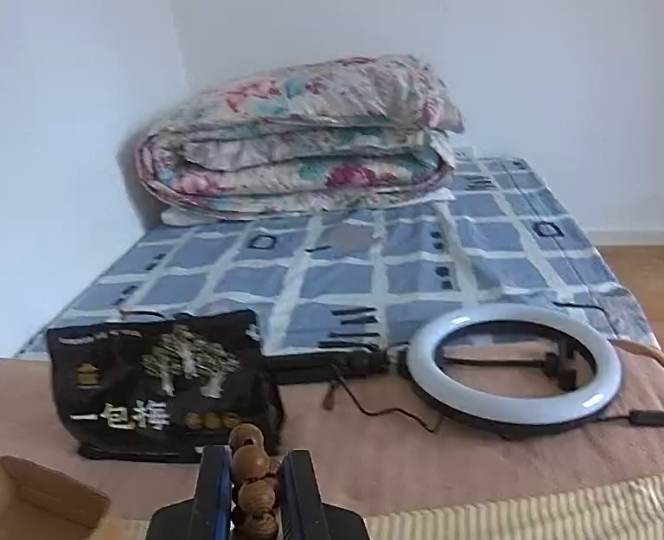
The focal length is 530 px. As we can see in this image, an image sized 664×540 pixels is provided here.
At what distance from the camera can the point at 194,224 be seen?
126.0cm

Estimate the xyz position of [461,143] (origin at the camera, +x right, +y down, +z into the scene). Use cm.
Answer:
(40.9, -39.5, 160.1)

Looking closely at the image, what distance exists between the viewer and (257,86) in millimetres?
1158

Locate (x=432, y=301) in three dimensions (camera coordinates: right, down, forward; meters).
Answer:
(0.153, 0.046, 0.799)

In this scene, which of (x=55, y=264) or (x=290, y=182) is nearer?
(x=55, y=264)

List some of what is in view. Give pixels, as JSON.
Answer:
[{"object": "long brown wooden bead necklace", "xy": [256, 517]}]

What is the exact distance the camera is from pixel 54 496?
424 mm

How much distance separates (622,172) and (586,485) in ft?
4.740

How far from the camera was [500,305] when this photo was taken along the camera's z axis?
0.697 m

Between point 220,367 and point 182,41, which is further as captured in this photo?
point 182,41

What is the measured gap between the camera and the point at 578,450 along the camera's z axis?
46.5cm

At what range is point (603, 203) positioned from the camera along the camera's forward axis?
161.0cm

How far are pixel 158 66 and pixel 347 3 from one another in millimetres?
587

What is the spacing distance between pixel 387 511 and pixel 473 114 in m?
1.378

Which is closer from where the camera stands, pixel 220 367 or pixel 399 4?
pixel 220 367

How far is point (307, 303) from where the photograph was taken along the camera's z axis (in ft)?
2.739

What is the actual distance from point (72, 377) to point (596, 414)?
55.0cm

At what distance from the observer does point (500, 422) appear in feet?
1.588
